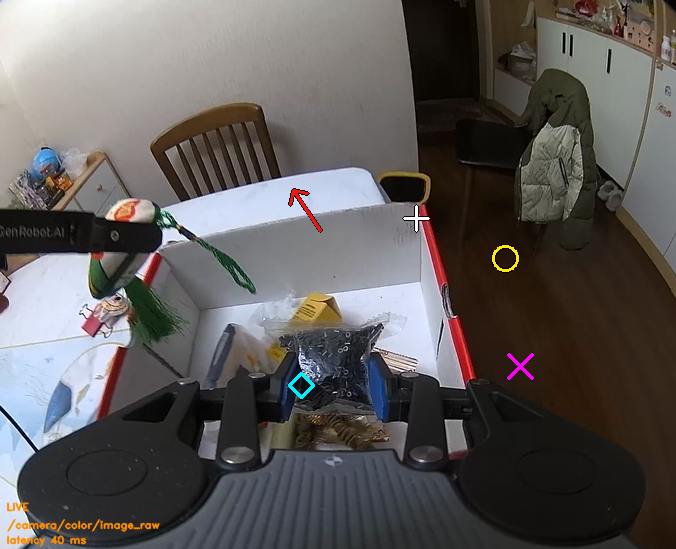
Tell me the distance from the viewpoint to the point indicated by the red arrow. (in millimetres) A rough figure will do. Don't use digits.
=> Five hundred twenty-three millimetres
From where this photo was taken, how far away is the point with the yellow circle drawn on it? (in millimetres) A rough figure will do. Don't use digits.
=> One thousand three hundred one millimetres
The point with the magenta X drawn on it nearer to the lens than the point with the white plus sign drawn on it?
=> No
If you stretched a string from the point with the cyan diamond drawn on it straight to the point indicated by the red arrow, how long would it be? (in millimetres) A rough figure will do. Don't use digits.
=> Four hundred thirty-nine millimetres
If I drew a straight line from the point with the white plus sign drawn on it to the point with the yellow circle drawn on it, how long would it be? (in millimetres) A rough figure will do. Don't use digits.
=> One thousand two hundred twenty millimetres
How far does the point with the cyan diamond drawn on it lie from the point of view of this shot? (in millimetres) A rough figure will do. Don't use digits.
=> One hundred thirty-one millimetres
